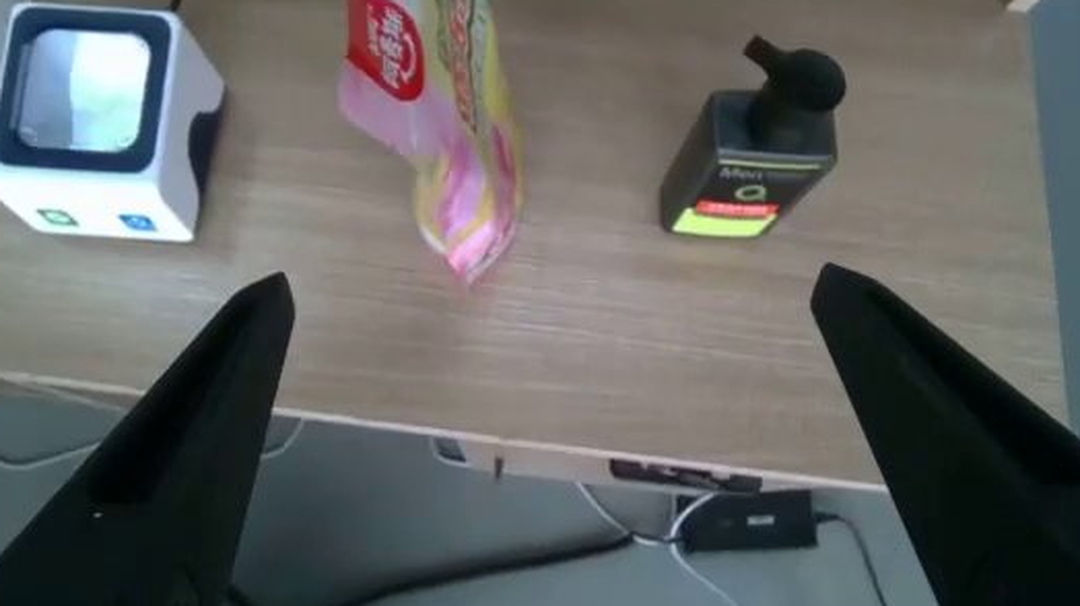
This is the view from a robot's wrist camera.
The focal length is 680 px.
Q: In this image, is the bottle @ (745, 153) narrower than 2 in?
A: No
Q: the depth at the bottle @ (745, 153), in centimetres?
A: 30.9
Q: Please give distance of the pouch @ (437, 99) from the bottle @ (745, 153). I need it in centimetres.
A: 15.3
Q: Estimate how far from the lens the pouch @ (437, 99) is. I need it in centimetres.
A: 23.7
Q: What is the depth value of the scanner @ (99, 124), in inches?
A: 13.8
